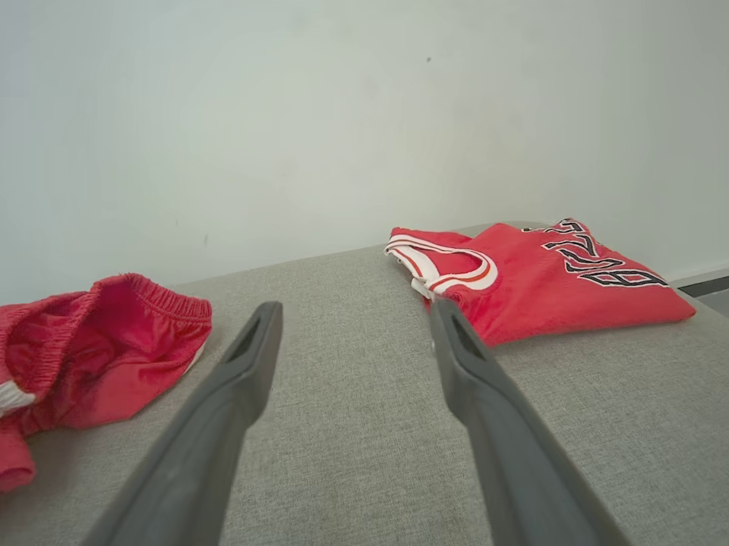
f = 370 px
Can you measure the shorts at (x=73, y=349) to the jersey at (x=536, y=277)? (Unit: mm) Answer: 328 millimetres
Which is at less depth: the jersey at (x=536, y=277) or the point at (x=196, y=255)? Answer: the jersey at (x=536, y=277)
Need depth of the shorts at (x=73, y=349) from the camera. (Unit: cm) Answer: 24.0 centimetres
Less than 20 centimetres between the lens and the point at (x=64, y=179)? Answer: no
